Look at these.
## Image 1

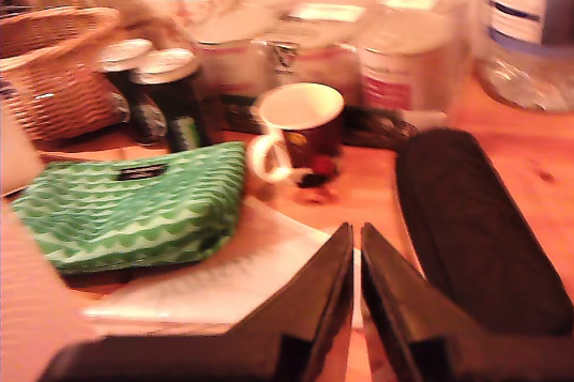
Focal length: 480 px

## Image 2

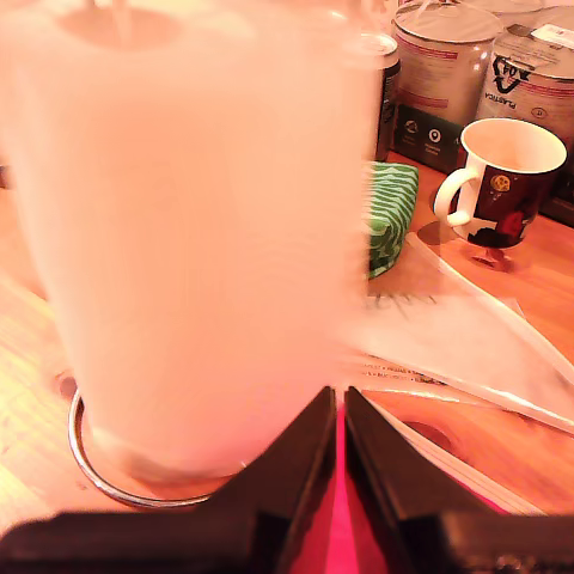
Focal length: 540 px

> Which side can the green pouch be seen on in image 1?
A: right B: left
B
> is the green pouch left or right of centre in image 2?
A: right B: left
A
